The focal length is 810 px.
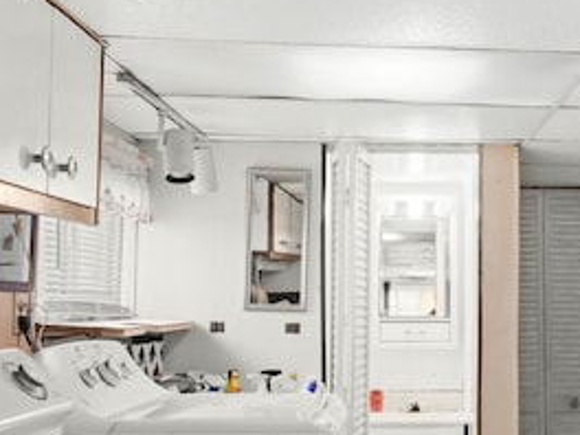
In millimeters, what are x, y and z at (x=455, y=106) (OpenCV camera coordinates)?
(554, -372, 2705)

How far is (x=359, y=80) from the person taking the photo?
8.04 ft

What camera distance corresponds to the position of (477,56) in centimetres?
213

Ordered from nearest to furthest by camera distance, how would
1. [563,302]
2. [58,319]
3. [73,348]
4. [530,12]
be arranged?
[530,12] < [73,348] < [58,319] < [563,302]

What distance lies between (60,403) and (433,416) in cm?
225

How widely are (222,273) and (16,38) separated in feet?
6.19

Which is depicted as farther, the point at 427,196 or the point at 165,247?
the point at 427,196

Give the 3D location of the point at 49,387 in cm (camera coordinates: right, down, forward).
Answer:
(-55, 41, 205)

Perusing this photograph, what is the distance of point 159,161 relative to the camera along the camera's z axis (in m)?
3.57

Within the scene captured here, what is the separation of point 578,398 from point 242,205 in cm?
207

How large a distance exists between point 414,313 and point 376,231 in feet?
1.60

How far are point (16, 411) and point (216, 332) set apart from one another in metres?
1.70

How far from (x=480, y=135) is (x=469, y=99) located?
555 mm

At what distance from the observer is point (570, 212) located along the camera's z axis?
4.26m

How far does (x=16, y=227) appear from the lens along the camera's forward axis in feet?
8.13

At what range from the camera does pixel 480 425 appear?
10.5ft

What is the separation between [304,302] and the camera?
348 cm

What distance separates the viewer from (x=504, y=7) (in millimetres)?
1779

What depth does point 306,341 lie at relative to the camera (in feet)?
11.3

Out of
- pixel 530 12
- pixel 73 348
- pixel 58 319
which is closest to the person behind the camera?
pixel 530 12

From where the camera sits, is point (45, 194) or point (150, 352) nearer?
point (45, 194)

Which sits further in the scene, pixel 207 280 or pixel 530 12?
pixel 207 280

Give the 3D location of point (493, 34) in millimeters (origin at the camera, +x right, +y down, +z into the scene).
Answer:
(491, -445, 1953)
